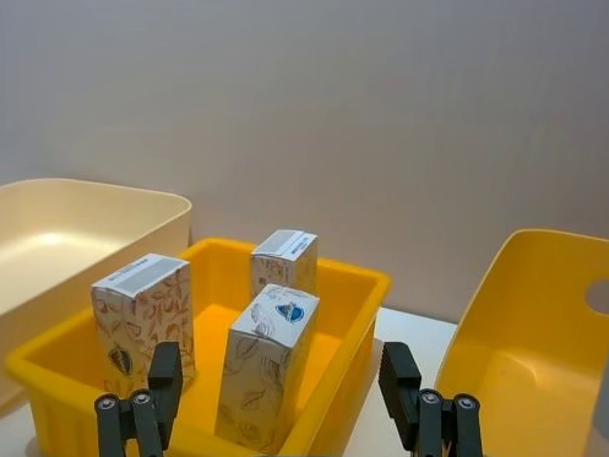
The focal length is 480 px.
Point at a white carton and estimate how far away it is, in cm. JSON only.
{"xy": [143, 299], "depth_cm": 29.1}
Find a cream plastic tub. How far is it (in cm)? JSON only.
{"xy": [34, 240], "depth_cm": 61.8}
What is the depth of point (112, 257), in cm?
40.3
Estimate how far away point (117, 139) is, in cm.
57.7
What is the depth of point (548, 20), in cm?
36.5
